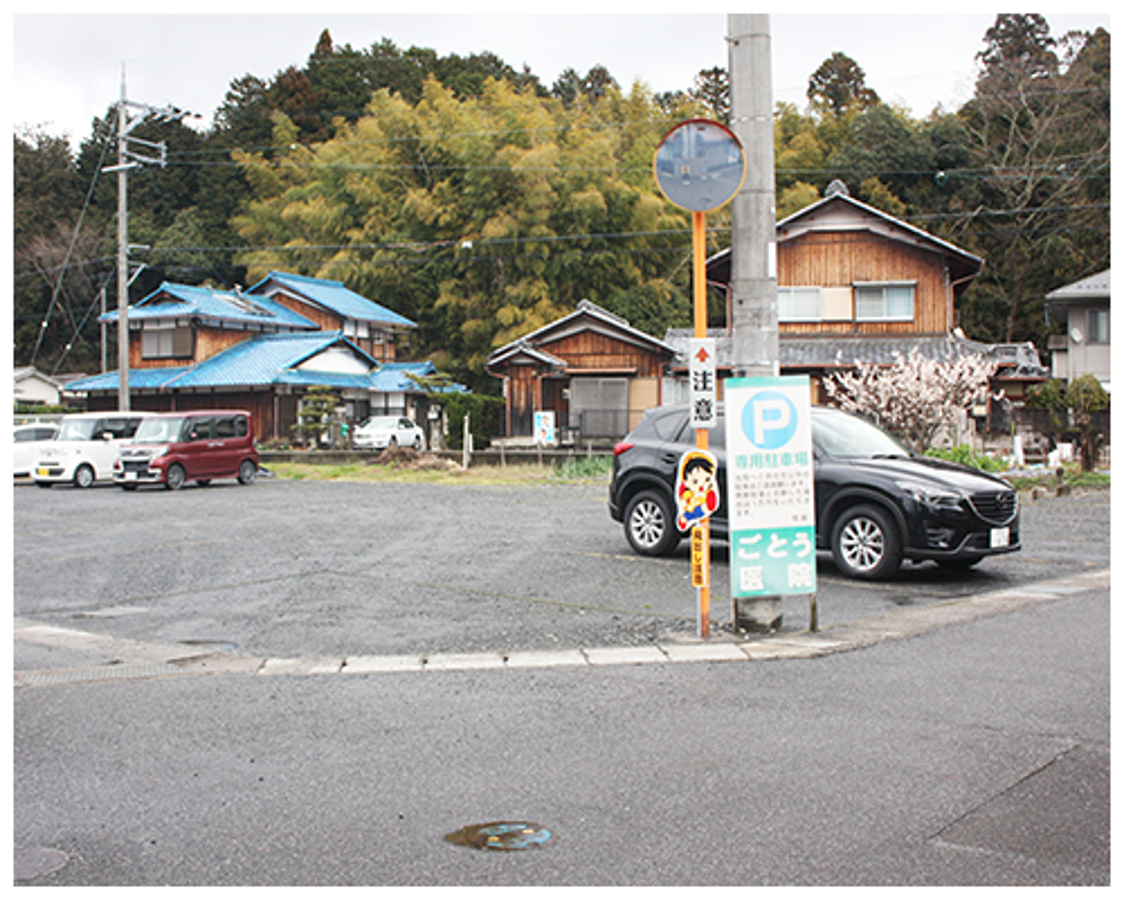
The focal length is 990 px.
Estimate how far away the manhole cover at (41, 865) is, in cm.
350.7
